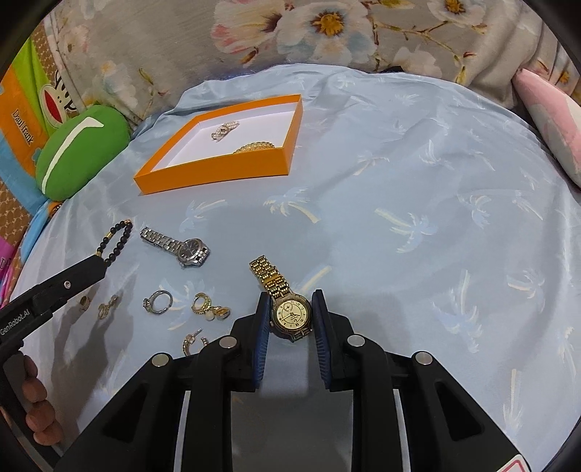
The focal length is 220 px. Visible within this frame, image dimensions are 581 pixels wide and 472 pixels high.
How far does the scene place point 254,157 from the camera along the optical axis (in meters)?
0.203

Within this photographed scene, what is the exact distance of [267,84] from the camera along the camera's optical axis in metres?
0.380

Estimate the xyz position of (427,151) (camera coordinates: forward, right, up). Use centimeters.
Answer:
(20.9, 15.5, 10.6)

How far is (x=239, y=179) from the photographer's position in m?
0.226

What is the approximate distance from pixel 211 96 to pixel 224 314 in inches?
19.28

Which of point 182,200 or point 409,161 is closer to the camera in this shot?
point 409,161

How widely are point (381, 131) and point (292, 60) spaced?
0.333 meters

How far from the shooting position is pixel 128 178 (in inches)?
12.27

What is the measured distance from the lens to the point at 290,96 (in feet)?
1.046

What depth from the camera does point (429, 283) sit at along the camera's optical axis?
121 millimetres

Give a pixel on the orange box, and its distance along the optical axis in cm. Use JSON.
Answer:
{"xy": [217, 172], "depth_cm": 21.9}

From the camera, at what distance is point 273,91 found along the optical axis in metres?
0.360

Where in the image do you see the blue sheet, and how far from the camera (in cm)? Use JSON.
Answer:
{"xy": [417, 189], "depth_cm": 17.5}

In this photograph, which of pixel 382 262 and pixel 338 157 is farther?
pixel 338 157

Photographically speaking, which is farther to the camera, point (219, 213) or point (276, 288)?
point (219, 213)

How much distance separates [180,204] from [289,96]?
255 mm

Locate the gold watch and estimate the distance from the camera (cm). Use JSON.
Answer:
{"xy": [292, 316], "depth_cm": 11.4}

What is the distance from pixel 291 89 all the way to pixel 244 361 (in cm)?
44.4

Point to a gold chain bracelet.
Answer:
(254,147)

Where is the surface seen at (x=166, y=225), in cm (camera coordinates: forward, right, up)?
(20.0, -12.6, 1.9)

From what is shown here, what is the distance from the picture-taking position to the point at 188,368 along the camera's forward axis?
2.58 inches
